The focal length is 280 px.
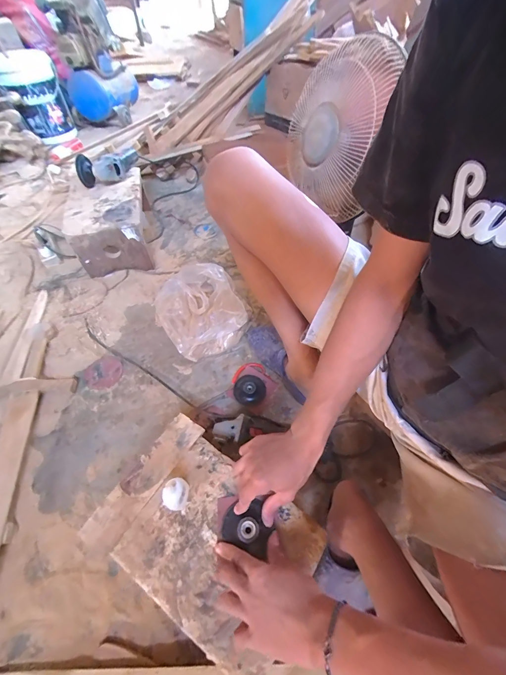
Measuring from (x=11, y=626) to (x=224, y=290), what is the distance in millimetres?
769

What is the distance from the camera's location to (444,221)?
0.22 metres

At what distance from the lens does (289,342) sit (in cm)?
58.9

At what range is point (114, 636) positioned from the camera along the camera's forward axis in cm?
49.5

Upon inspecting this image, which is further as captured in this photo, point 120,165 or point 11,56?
point 11,56

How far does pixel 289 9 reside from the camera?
3.497 ft

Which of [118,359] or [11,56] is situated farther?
[11,56]

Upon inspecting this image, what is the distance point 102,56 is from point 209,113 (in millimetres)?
950

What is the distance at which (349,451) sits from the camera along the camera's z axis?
0.67 metres

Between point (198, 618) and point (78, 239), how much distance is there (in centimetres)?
95.7

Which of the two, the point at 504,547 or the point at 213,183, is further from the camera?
the point at 213,183

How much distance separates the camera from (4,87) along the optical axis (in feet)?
4.45

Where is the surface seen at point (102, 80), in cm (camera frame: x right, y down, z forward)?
(-87.2, -148.7, 164.2)

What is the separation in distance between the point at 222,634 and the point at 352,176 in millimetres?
814

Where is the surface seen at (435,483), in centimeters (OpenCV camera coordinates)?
(23.6, 18.9, 36.8)

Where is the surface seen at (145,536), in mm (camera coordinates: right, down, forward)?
(-167, 311, 444)

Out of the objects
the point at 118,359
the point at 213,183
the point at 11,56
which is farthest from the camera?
the point at 11,56

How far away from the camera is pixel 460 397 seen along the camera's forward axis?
30.6cm

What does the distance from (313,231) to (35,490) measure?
79.1 cm

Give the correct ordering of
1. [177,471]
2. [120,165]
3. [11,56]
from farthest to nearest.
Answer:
[11,56]
[120,165]
[177,471]

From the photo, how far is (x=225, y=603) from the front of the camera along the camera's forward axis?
35.7cm

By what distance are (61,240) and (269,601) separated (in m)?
1.26

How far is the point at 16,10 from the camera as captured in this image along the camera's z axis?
147.2 centimetres
